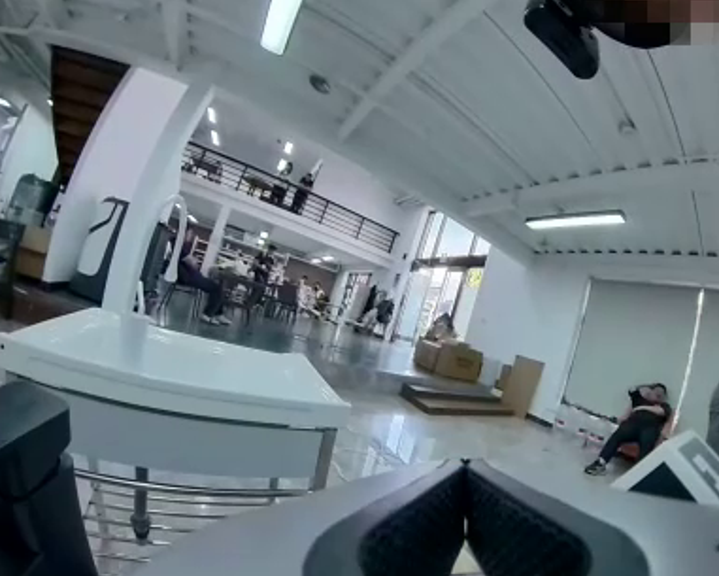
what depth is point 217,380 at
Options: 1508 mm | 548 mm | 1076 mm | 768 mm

548 mm

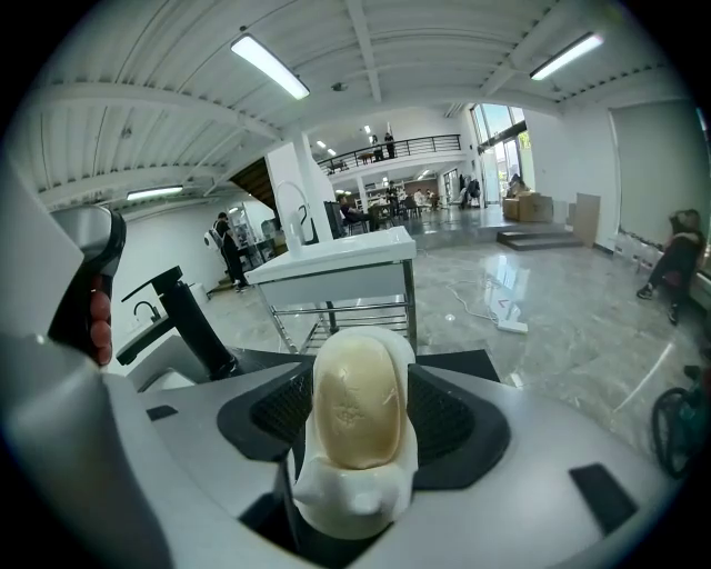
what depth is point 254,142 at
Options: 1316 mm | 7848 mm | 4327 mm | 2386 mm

2386 mm

